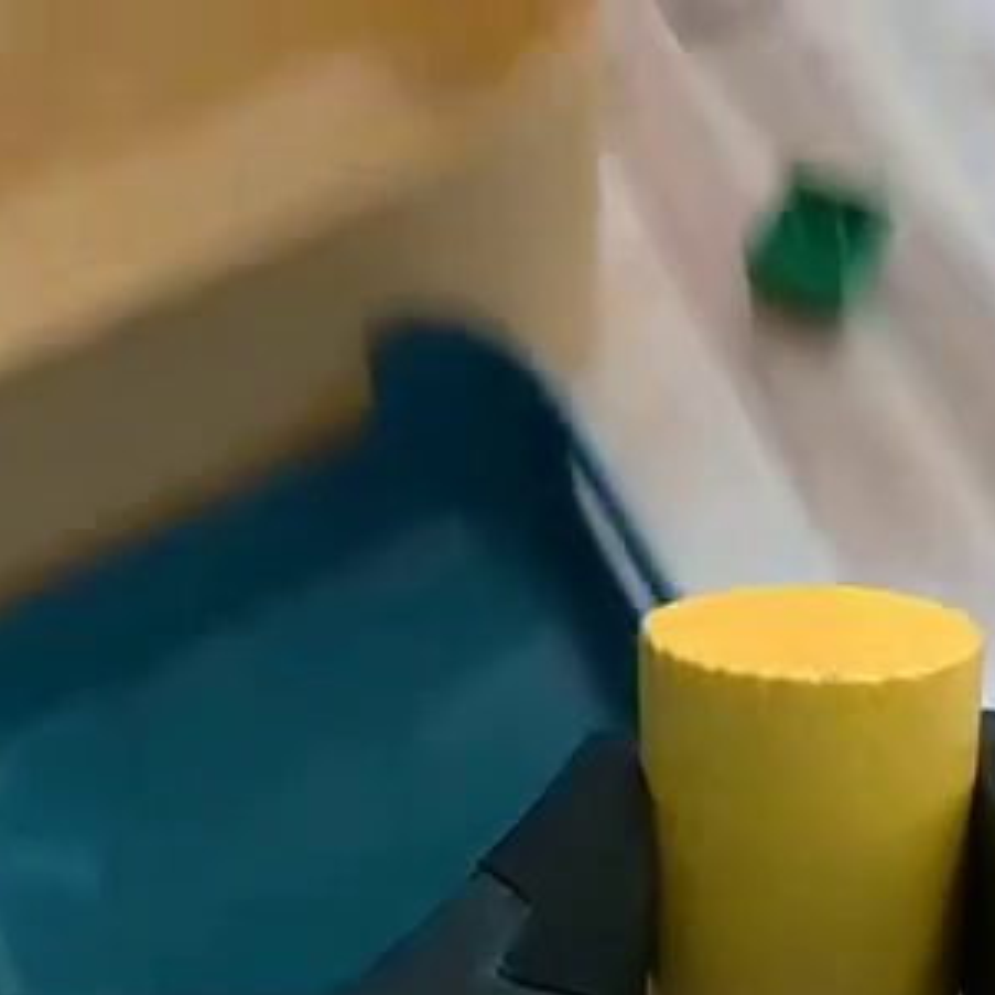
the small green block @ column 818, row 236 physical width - 3 cm
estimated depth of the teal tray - 28 cm
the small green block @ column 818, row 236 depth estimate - 31 cm
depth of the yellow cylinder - 8 cm
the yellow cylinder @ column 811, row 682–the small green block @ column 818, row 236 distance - 26 cm
